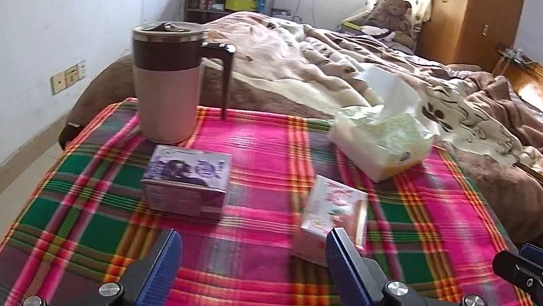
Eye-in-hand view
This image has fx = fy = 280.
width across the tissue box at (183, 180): 7.0 centimetres
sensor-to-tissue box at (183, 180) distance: 22.3 centimetres
